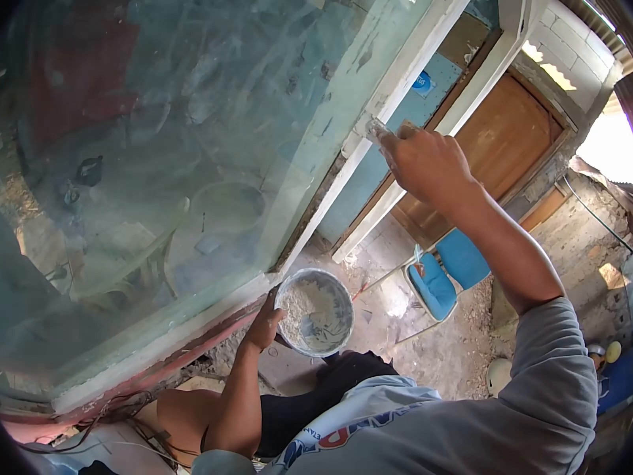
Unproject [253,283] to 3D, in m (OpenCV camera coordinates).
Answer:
(-0.163, 0.119, 0.604)

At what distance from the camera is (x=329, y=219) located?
1485 mm

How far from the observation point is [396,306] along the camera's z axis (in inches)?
67.15

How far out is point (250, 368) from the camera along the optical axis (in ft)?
1.320

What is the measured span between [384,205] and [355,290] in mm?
664

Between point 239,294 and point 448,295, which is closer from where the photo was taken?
point 239,294

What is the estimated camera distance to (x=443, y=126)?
87.2 centimetres

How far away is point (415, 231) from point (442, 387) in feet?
4.845

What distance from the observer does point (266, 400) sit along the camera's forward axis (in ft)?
1.465

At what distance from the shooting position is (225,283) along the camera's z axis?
0.572 metres

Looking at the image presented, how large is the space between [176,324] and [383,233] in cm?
188.7

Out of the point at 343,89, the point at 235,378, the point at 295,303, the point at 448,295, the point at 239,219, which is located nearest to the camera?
the point at 343,89

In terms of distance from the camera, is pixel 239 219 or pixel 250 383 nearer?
pixel 250 383

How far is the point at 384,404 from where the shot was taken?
0.365 meters

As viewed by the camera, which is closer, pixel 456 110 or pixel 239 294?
pixel 239 294

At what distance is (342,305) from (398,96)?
47.4 centimetres

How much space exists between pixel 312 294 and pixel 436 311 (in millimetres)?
1025

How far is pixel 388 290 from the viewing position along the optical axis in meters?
1.763

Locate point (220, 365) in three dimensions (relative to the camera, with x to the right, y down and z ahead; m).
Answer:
(-0.300, 0.405, 0.643)

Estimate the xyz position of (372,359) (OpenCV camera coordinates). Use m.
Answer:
(0.177, 0.393, 0.695)

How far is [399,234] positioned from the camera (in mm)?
2155

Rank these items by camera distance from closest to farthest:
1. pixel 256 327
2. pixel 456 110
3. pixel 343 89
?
pixel 343 89 < pixel 256 327 < pixel 456 110

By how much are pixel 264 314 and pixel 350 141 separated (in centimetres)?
35.7
